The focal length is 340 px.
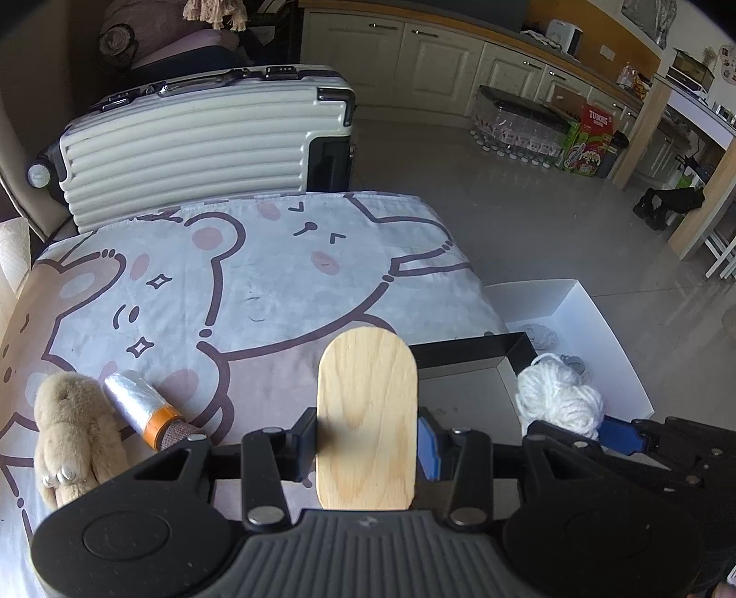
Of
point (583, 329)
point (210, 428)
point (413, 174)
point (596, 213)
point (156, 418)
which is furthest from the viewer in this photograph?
point (596, 213)

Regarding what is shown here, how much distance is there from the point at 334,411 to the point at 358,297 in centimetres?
27.9

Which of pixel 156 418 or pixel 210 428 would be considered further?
pixel 210 428

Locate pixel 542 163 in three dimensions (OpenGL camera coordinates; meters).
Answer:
(0.775, 0.754, -1.235)

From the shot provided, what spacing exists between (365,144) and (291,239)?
0.807 metres

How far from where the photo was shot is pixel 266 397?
32.1 centimetres

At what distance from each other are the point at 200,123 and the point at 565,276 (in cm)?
88.3

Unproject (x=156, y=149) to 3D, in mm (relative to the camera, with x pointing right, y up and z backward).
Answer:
(-305, 268, -375)

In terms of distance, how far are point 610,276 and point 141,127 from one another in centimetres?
118.1

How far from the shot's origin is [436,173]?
100.3 centimetres

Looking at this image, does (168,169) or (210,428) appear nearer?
(210,428)

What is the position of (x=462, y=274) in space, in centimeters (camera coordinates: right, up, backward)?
(13.3, 8.4, -46.3)

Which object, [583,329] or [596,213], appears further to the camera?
[596,213]

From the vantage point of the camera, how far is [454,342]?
1.009ft

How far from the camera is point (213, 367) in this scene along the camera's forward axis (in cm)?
33.0

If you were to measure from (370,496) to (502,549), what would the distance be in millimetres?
92

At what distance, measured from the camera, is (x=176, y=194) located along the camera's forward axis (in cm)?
44.9

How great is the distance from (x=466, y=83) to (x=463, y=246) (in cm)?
92.6

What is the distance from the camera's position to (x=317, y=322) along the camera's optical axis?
1.248ft

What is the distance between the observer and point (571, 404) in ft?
0.530

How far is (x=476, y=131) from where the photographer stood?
48.38 inches

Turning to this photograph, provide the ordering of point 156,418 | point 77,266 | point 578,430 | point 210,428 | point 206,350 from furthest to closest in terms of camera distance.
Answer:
1. point 77,266
2. point 206,350
3. point 210,428
4. point 156,418
5. point 578,430

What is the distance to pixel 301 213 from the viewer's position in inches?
19.11
